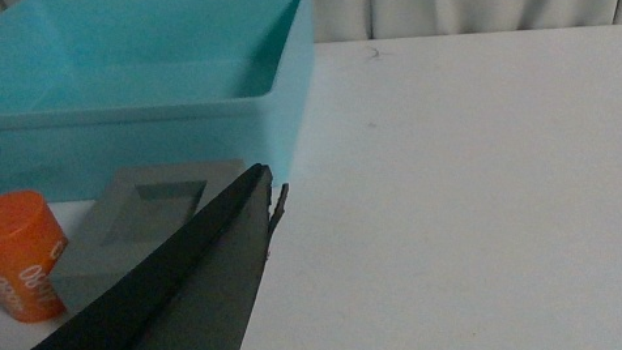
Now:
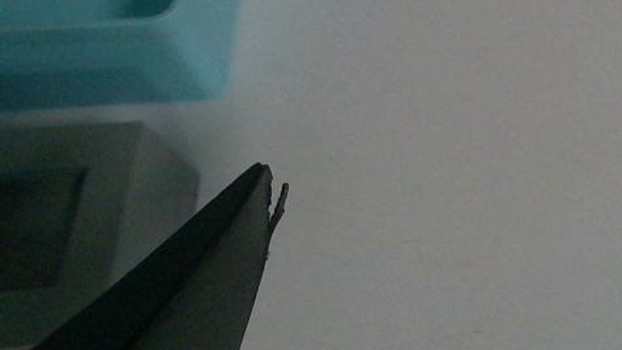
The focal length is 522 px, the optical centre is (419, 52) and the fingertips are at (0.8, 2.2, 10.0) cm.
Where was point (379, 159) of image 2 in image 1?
[397, 221]
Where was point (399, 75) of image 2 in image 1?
[413, 169]
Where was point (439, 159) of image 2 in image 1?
[444, 220]
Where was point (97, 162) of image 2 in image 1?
[212, 178]
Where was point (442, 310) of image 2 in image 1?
[445, 319]
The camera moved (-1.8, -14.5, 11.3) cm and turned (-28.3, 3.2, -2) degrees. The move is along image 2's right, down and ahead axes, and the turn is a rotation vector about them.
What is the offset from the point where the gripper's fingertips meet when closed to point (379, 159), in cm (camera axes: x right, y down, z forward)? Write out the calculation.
In image 1: (397, 221)
Lens distortion: small
With the camera's turn undone = (397, 221) rotated by (28.3, -3.2, 2) degrees = (367, -45)
Disparity in y = -45 - 159 = -204 px
Pixels from centre = -45 - 52 = -97 px
Depth = (focal length * move down - pixels from centre * move ahead) / disparity = (522 * (-14.5) - (-97) * 11.3) / (-204) = (-7569 - (-1096.1)) / (-204) = -6472.9 / (-204) = 31.7 cm
Right of the camera = (x - centre x) * depth / focal length = (379 - 419) * 31.7 / 522 = -2.4 cm
Down from the camera = (y - centre y) * depth / focal length = (159 - 52) * 31.7 / 522 = 6.5 cm
Offset = (right, down, depth) - fingertips = (-2.4, 6.5, 31.7) - (0.8, 2.2, 10.0) = (-3.2, 4.3, 21.7) cm
Between the fingers? no
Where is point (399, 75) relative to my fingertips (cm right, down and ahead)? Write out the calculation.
In image 1: (413, 169)
Lens distortion: small
With the camera's turn undone = (413, 169) rotated by (28.3, -3.2, 2) degrees = (383, -95)
Disparity in y = -95 - 75 = -170 px
Pixels from centre = -95 - 52 = -147 px
Depth = (focal length * move down - pixels from centre * move ahead) / disparity = (522 * (-14.5) - (-147) * 11.3) / (-170) = (-7569 - (-1661.1)) / (-170) = -5907.9 / (-170) = 34.8 cm
Right of the camera = (x - centre x) * depth / focal length = (399 - 419) * 34.8 / 522 = -1.3 cm
Down from the camera = (y - centre y) * depth / focal length = (75 - 52) * 34.8 / 522 = 1.5 cm
Offset = (right, down, depth) - fingertips = (-1.3, 1.5, 34.8) - (0.8, 2.2, 10.0) = (-2.1, -0.7, 24.8) cm
Between the fingers? no
